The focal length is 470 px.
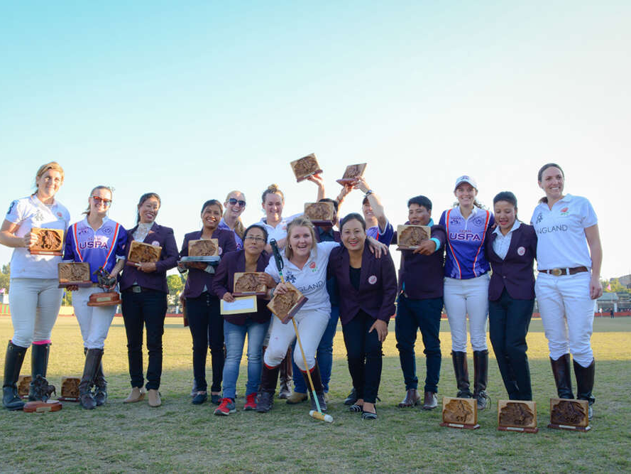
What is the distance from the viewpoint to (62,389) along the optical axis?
5.55 meters

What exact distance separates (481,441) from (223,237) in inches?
145

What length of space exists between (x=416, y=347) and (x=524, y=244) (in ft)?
29.9

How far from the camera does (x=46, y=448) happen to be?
360cm

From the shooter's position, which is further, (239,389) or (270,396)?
(239,389)

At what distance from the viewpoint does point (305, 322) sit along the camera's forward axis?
5108mm

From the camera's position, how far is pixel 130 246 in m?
5.35

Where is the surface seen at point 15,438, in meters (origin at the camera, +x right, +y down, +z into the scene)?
(-2.53, 1.69, 3.88)

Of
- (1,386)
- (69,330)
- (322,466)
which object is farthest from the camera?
(69,330)

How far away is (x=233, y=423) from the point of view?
4.50m

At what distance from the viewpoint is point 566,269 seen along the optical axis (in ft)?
15.5

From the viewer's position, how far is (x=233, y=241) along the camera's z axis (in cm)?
601

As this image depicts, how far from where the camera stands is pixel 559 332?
4790mm

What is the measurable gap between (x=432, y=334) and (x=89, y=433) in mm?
3584

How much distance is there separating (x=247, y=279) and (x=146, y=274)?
1302 mm

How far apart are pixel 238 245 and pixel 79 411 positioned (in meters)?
2.66

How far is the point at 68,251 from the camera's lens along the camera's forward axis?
560 cm

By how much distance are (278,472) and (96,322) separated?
3317 mm

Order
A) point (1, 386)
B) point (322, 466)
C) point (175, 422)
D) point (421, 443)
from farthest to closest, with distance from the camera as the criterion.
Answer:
point (1, 386), point (175, 422), point (421, 443), point (322, 466)

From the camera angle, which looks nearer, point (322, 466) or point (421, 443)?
point (322, 466)

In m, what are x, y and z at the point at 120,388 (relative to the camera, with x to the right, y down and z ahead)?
(-2.74, 2.13, 6.51)

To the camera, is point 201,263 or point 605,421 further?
point 201,263

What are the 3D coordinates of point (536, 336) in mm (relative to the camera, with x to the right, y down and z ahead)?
(8722, 3935, 18875)
